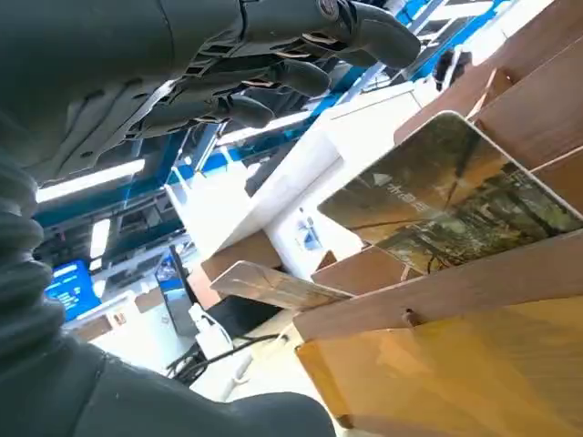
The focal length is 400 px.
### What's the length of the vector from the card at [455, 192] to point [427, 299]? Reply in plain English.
The distance of the card at [455, 192] from point [427, 299] is about 40 millimeters.

